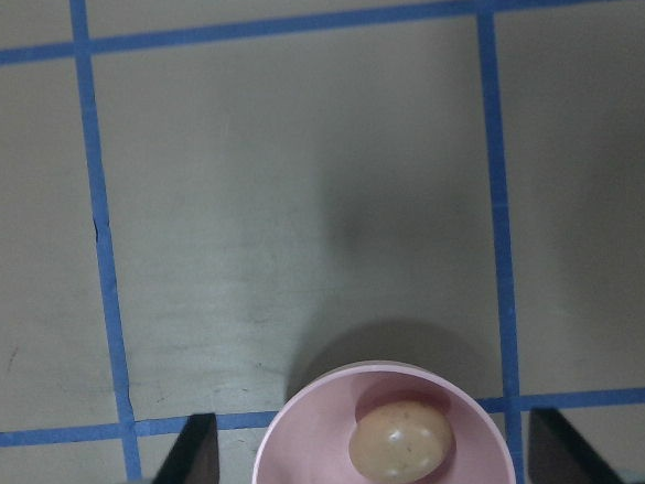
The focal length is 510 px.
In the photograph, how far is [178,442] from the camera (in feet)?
0.424

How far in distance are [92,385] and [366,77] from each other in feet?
0.838

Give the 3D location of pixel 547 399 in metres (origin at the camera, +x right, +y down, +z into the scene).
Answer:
(0.136, 0.096, 0.307)

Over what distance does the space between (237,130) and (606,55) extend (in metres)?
0.218

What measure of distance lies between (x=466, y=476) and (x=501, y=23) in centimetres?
26.1

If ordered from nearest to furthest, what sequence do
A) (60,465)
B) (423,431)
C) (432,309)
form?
(423,431), (432,309), (60,465)

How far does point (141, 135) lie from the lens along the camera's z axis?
309mm

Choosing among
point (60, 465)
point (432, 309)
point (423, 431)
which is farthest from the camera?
point (60, 465)

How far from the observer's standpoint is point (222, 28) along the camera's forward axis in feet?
0.986

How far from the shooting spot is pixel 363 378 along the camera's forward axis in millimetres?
297

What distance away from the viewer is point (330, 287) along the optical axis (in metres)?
0.310

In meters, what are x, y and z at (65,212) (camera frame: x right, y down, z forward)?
(-0.158, -0.018, 0.317)

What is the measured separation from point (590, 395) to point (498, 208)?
0.414ft

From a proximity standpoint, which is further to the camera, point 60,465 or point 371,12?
point 60,465

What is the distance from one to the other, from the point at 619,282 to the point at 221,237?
0.784 ft

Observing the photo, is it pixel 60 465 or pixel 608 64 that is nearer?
pixel 608 64

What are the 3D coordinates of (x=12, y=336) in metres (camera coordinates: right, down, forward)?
(-0.196, 0.060, 0.326)

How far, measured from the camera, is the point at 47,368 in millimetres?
327

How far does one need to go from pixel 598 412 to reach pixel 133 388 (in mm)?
286

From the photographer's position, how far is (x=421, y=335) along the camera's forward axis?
0.309 metres

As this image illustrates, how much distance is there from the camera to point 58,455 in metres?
0.332

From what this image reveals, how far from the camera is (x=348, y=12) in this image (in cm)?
29.5
